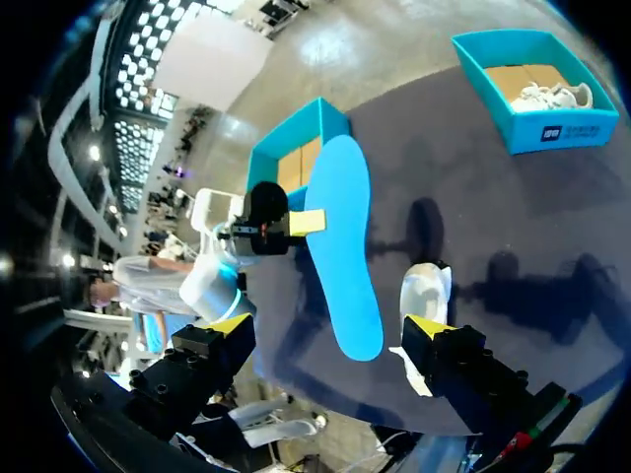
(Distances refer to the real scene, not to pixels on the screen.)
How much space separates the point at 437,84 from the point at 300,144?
0.529 metres

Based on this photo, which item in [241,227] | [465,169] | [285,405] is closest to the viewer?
[241,227]

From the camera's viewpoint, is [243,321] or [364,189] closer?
[243,321]

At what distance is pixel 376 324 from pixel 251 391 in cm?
306.8

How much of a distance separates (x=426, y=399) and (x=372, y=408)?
16.0 centimetres

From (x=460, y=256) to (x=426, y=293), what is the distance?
0.112 m

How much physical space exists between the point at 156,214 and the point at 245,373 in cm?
577.7

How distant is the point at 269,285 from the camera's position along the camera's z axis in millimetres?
754

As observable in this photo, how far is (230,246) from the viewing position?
1.082 feet

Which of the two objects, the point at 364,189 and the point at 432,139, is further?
the point at 432,139

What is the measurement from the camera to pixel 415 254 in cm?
42.9

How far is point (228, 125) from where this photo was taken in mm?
4128

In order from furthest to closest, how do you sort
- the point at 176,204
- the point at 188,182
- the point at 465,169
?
the point at 188,182 > the point at 176,204 > the point at 465,169

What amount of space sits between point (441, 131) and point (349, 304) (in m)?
0.464

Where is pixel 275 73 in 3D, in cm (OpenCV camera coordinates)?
(-108.7, -340.3, 305.0)

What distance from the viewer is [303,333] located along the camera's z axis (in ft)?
2.022

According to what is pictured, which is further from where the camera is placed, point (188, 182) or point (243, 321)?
point (188, 182)

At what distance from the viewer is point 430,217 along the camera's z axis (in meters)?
0.416

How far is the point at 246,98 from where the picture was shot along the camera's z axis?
147.77 inches

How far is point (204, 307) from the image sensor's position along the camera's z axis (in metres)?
0.332

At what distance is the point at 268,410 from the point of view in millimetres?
1449

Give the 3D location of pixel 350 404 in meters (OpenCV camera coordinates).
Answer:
(0.061, 0.471, 0.466)

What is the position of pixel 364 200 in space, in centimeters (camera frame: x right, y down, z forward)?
(3.3, -4.0, 19.4)
